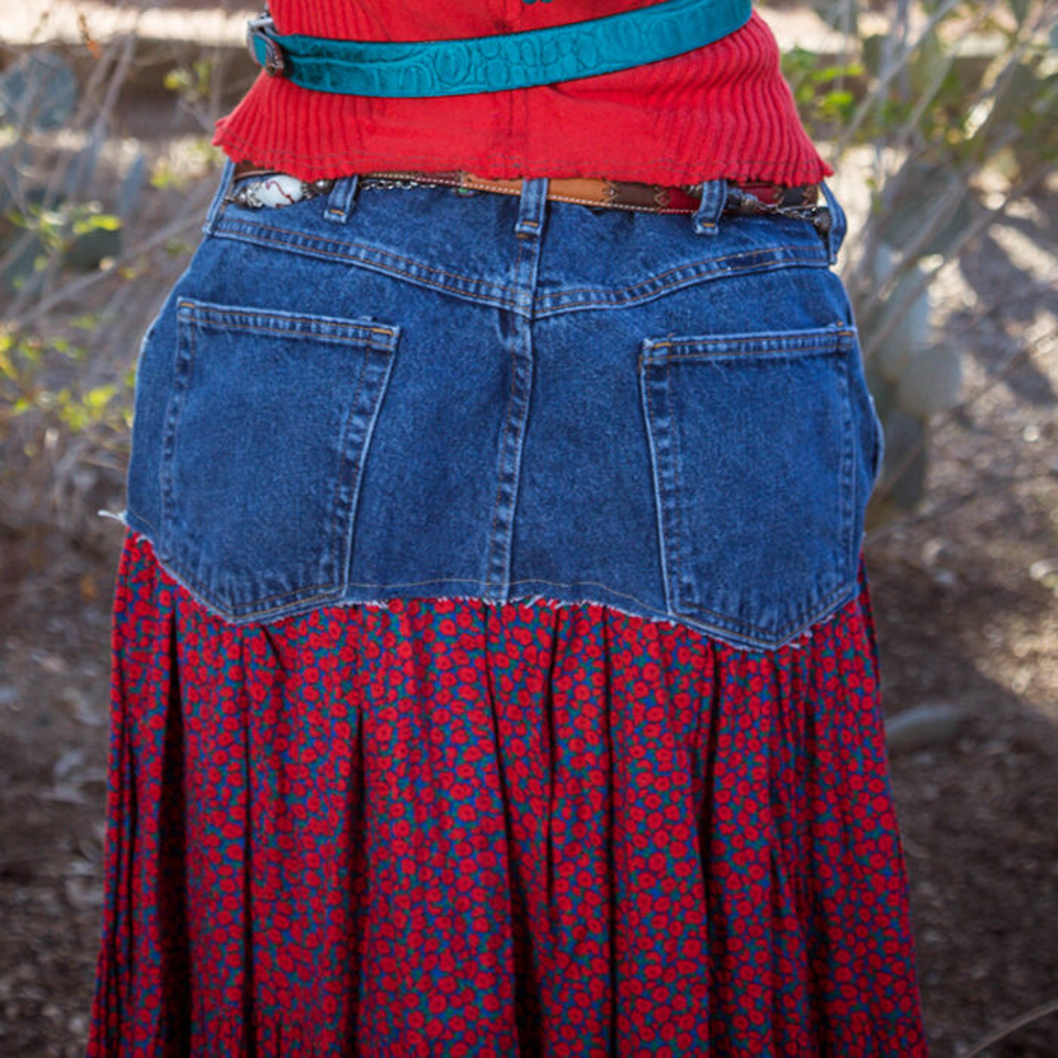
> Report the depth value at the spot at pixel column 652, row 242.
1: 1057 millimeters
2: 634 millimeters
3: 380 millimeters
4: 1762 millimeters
1
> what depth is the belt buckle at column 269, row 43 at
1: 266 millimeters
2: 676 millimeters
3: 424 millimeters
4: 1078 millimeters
4
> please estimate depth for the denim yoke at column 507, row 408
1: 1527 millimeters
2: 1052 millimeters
2
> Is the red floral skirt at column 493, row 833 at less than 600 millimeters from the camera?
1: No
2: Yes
1
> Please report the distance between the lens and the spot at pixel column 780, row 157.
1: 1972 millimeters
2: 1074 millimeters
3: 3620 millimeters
2
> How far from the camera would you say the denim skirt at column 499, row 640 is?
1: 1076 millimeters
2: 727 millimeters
1
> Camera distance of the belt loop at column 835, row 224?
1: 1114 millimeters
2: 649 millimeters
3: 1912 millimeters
1
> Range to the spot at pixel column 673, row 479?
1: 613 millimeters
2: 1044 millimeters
2
